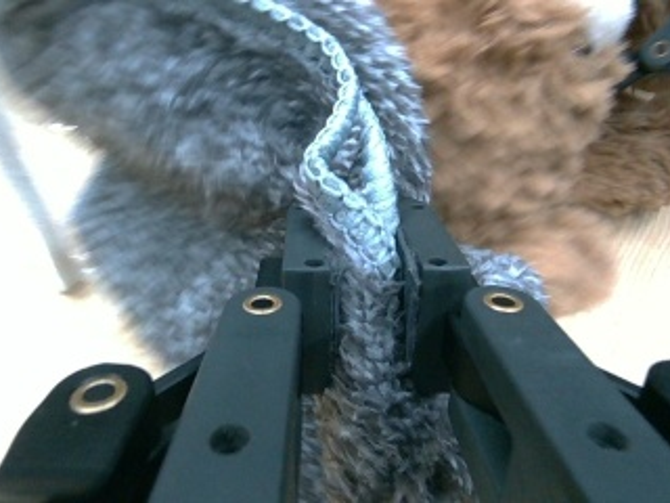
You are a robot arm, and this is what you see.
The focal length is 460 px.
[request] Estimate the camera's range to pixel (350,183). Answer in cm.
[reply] 9.6 cm
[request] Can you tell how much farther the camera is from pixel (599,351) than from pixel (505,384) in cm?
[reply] 12.5 cm
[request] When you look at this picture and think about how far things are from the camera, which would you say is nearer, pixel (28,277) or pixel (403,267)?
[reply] pixel (403,267)
